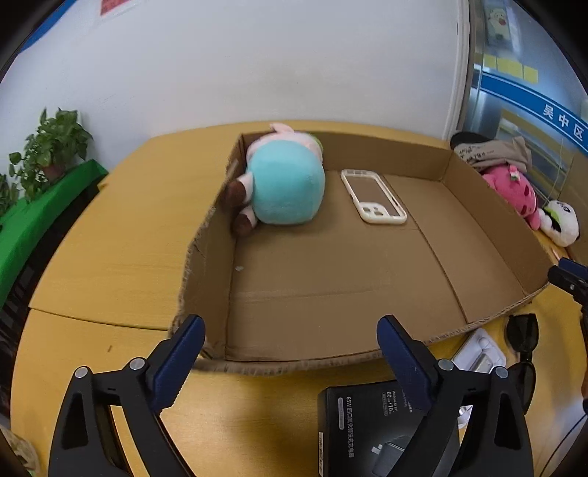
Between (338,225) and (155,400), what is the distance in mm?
274

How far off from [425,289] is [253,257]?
19.8cm

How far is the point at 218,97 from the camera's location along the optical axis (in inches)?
25.35

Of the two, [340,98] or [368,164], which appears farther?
[340,98]

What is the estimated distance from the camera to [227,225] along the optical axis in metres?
0.229

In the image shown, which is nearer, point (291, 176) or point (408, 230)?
point (291, 176)

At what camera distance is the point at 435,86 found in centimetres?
61.0

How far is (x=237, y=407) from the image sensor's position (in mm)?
146

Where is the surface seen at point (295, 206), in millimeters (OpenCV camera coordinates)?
(5, -50, 236)

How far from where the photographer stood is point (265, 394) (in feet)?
0.510

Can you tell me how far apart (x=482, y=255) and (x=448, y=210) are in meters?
0.111

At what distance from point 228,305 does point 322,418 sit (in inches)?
5.17

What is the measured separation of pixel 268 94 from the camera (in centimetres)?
66.2

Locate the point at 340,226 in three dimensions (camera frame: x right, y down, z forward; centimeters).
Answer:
(6.5, -3.4, 28.7)

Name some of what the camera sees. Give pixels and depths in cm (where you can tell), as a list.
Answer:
- clear phone case (373, 196)
- shallow cardboard box (493, 199)
- black charger box (367, 429): 10.1 cm
- white case (479, 352)

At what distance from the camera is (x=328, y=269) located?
0.782 feet

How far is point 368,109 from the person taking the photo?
2.369 feet

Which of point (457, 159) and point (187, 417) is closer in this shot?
point (187, 417)
